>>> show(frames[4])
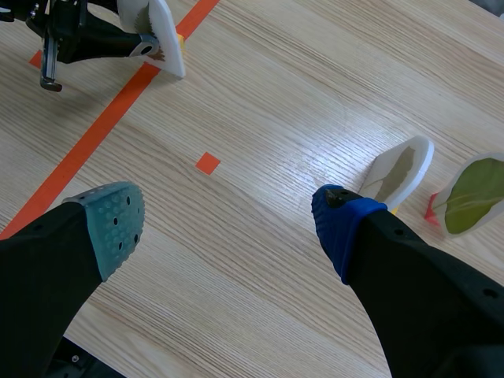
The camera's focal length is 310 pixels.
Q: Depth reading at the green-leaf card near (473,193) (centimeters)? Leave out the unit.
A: 28.5
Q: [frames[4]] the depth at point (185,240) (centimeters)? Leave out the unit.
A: 31.2
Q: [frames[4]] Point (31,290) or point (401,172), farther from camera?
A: point (401,172)
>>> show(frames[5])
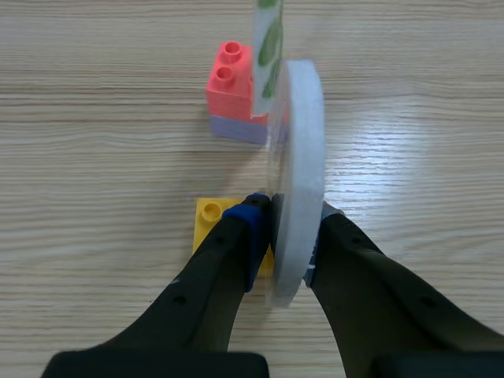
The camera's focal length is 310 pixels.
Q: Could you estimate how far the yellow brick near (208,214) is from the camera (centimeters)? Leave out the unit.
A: 14.4
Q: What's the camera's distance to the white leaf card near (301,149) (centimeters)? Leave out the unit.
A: 9.4
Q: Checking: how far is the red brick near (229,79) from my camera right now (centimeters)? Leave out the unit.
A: 14.4
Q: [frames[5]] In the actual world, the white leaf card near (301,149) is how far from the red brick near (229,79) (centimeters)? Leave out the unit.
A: 6.9
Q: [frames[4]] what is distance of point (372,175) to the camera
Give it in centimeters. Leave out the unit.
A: 33.5
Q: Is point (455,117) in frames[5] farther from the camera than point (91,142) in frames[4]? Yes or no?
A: No
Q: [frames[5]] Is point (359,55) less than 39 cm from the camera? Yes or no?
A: Yes
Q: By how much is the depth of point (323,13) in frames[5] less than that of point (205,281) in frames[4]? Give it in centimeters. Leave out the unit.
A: 9.2
